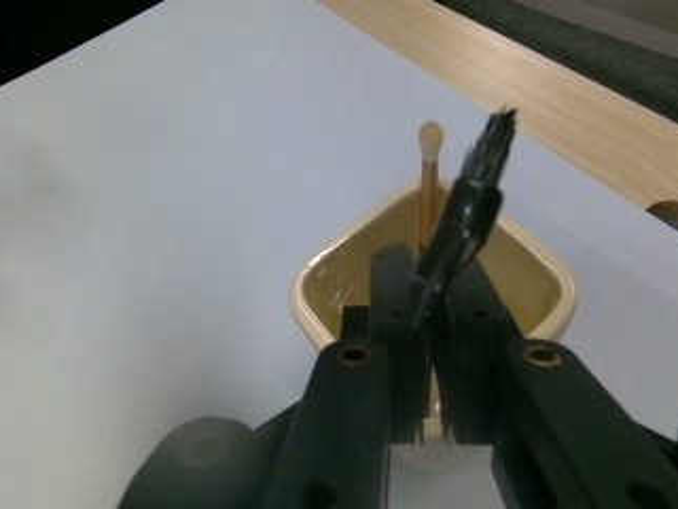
Question: From where this photo was taken, how far away is the thin black brush located at (471, 202)?
Answer: The camera sees the thin black brush located at (471, 202) at a depth of 7.1 cm.

Question: From the camera's point of view, is the cup located at (329, 281) more than 10 cm away? Reply YES or NO.
Answer: YES

Question: Check whether the distance from the camera to pixel (507, 437) is below 10 cm. Reply YES or NO.
Answer: YES

Question: farther from camera: pixel (64, 22) than pixel (657, 62)? Reply YES or NO.
Answer: NO

Question: Does pixel (433, 304) appear deeper in the image than pixel (81, 253)? Reply YES or NO.
Answer: NO

